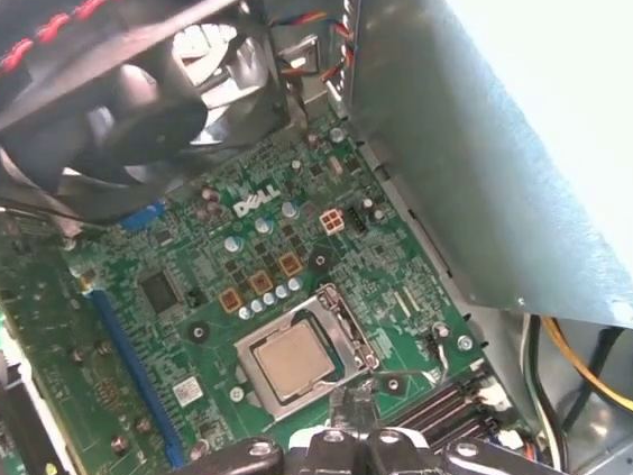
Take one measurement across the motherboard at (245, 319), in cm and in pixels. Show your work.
True size ≈ 18.8 cm
Edges: (34, 379), (434, 266)
Size in pixels = √((434 - 34)² + (379 - 266)²) = 416 px
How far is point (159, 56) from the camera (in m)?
0.129
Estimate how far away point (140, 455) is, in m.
0.194
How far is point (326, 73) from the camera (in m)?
0.213
